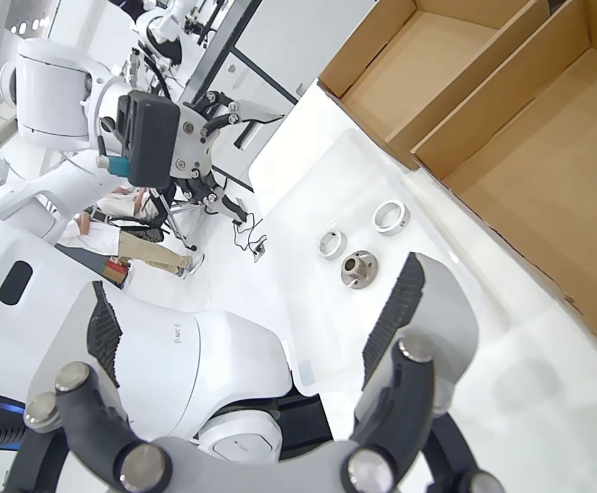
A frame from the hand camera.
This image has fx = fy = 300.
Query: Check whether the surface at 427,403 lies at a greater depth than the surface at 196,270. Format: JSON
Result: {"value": false}
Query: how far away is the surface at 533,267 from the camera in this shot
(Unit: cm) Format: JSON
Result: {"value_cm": 24.5}
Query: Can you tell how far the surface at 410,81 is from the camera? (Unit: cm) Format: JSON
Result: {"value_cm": 52.3}
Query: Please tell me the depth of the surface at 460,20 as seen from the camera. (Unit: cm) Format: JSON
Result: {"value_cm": 49.4}
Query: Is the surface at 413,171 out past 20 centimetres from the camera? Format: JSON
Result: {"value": true}
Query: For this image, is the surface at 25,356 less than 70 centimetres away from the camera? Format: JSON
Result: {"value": true}
